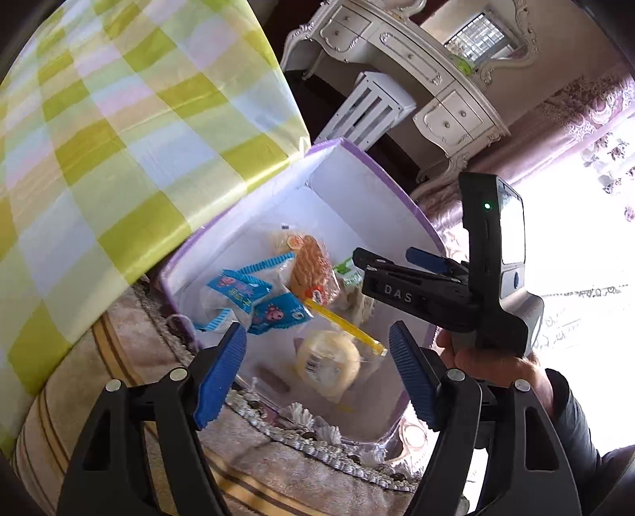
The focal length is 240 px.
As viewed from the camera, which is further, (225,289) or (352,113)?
(352,113)

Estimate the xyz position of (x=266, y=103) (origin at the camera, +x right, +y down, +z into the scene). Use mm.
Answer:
(-51, -160, 201)

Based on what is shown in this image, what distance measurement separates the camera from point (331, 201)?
39.6 cm

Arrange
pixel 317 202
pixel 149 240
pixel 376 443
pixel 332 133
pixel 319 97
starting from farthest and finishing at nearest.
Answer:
pixel 319 97 → pixel 332 133 → pixel 317 202 → pixel 376 443 → pixel 149 240

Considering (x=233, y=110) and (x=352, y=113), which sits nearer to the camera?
(x=233, y=110)

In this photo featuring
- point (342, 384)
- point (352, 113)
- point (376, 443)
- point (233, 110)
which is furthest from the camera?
point (352, 113)

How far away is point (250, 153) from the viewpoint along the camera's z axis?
0.607 ft

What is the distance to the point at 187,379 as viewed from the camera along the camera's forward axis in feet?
0.22

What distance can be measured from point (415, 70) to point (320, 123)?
0.67 meters

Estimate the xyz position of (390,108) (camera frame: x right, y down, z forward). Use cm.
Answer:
(30.9, -66.8, 86.1)

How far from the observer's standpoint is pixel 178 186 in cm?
14.4

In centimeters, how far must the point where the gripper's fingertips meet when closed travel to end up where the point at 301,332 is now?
17.2

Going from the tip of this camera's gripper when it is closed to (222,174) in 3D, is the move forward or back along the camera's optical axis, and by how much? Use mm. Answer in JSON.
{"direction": "forward", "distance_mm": 35}

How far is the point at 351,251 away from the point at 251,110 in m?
0.26

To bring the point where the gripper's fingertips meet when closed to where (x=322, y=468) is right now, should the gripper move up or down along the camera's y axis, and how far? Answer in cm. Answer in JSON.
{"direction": "down", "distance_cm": 7.1}

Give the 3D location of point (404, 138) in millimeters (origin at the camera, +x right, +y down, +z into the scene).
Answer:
(603, -886, 1485)

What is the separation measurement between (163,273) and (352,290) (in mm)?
244

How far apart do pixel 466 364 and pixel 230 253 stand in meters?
0.27

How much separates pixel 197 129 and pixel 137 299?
14.3 cm

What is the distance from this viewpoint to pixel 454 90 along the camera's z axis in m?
0.78

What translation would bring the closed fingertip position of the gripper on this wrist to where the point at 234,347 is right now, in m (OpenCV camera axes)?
(-0.036, 0.001, -0.033)

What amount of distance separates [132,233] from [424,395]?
0.17 metres

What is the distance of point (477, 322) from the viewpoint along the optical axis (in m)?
0.12

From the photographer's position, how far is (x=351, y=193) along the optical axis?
37.4cm

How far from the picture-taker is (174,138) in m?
0.15

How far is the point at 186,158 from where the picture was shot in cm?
15.3

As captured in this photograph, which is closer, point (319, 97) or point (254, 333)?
point (254, 333)
